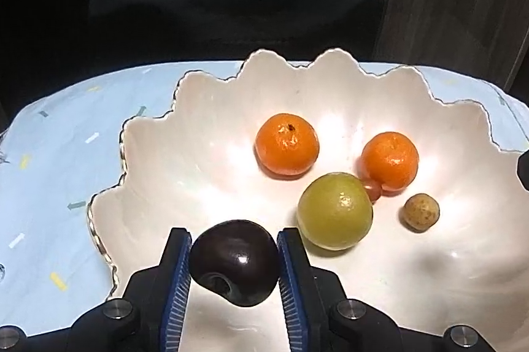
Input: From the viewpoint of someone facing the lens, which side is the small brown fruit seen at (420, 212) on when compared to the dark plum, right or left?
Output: left
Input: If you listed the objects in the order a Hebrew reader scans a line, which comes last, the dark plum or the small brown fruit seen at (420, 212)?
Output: the dark plum
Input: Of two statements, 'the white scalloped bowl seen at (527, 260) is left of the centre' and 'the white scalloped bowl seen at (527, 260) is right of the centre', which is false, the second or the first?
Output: the first
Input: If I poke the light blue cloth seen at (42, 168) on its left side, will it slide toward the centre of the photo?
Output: yes
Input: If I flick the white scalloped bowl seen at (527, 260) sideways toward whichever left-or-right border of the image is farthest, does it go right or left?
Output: left
